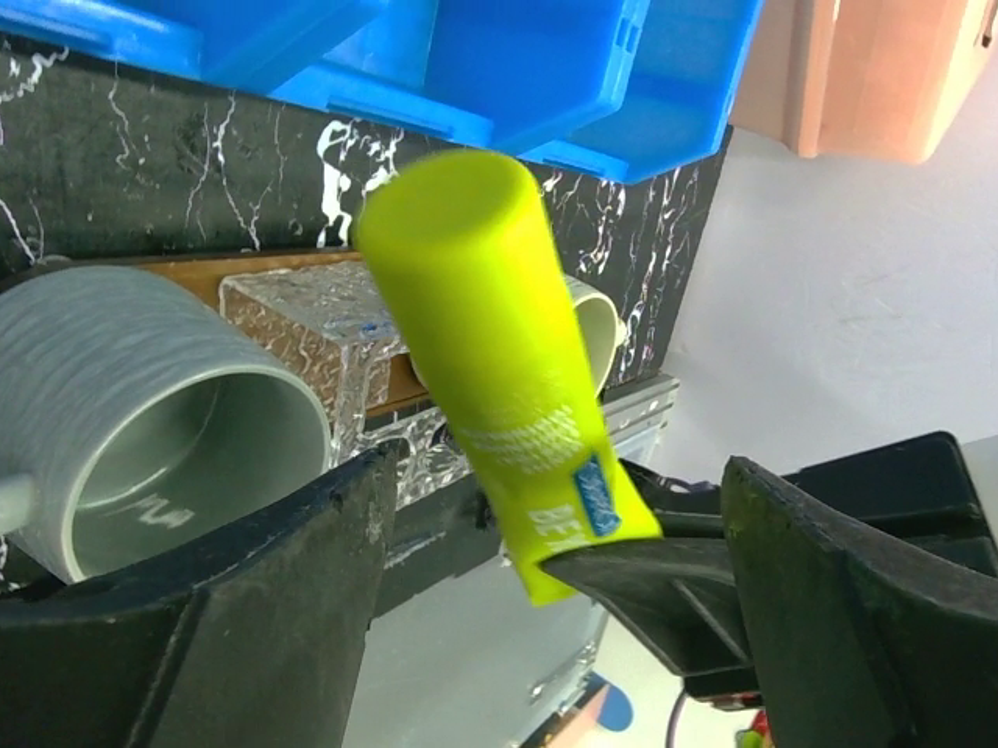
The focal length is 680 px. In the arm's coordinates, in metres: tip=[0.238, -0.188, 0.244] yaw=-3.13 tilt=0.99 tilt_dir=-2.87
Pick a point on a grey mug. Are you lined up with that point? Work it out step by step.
Grey mug: pixel (52, 448)
Spot straight below the gripper: (555, 460)
Error right in the picture ~ -0.057 m
Error up in the picture ~ -0.021 m
Picture right, in the arm's axes = (cos(yaw), sin(yaw)) = (cos(-3.13), sin(-3.13)) = (-1.000, -0.012)
Picture up, in the arm's axes = (-sin(yaw), cos(yaw)) = (0.012, -1.000)
Move = error right * picture right + error up * picture up = -0.057 * (-1.000, -0.012) + (-0.021) * (0.012, -1.000) = (0.057, 0.022) m
Goal = tip + move = (0.238, -0.188) + (0.057, 0.022) = (0.295, -0.166) m
Distance to move = sqrt(0.057**2 + 0.022**2) = 0.061 m
Lined up (within 0.02 m)? 0.061 >= 0.02, so no
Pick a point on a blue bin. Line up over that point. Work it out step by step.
Blue bin: pixel (663, 131)
Spot straight below the gripper: (555, 460)
Error right in the picture ~ 0.331 m
Error up in the picture ~ -0.040 m, ignoring height (the point only appears above the landing spot because of the viewpoint)
Picture right, in the arm's axes = (cos(yaw), sin(yaw)) = (cos(-3.13), sin(-3.13)) = (-1.000, -0.012)
Picture up, in the arm's axes = (-sin(yaw), cos(yaw)) = (0.012, -1.000)
Move = error right * picture right + error up * picture up = 0.331 * (-1.000, -0.012) + (-0.040) * (0.012, -1.000) = (-0.331, 0.036) m
Goal = tip + move = (0.238, -0.188) + (-0.331, 0.036) = (-0.093, -0.152) m
Distance to move = sqrt((-0.331)**2 + 0.036**2) = 0.333 m
Lined up to begin with (within 0.02 m)? 0.333 >= 0.02, so no
